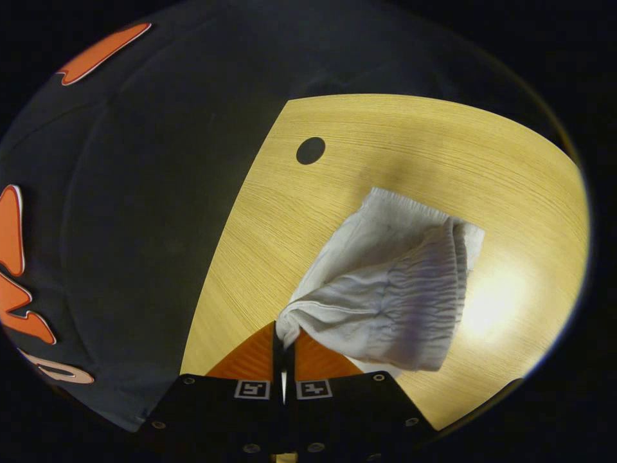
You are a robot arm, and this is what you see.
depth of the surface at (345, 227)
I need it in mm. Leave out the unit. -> 246
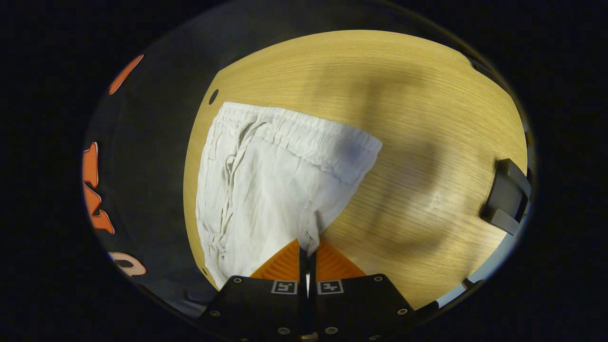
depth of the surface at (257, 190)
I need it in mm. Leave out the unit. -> 174
